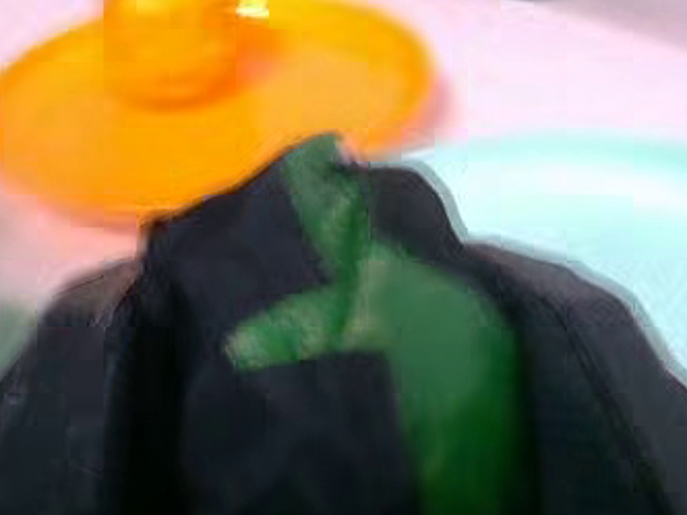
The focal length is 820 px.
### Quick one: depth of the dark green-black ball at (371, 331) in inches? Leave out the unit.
2.7

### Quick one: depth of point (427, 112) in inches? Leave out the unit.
13.2

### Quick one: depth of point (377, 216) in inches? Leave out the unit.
3.2

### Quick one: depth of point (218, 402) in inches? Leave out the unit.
2.6

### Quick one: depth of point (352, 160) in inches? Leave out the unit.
3.4

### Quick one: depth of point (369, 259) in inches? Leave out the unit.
3.0

